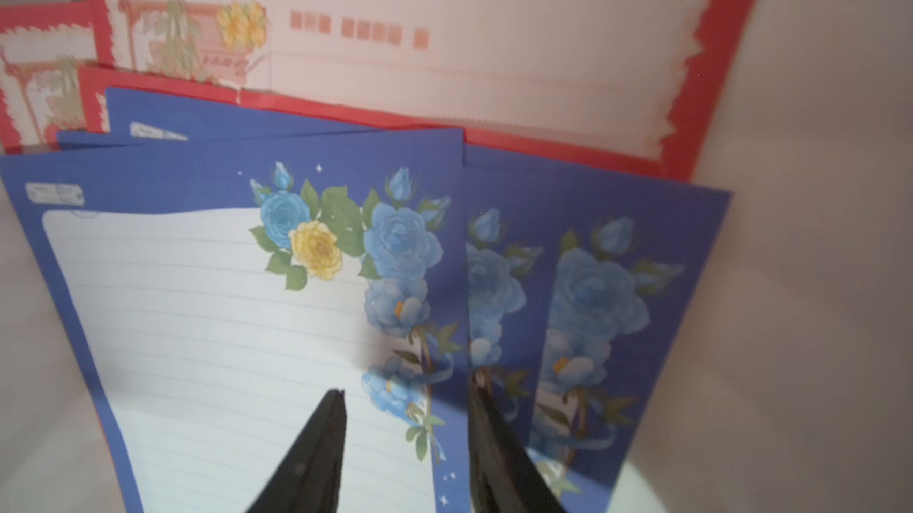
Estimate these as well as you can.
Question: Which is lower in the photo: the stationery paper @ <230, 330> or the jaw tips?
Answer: the jaw tips

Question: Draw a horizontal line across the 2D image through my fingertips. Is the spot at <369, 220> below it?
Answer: no

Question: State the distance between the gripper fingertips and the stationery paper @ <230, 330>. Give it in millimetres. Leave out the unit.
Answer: 68

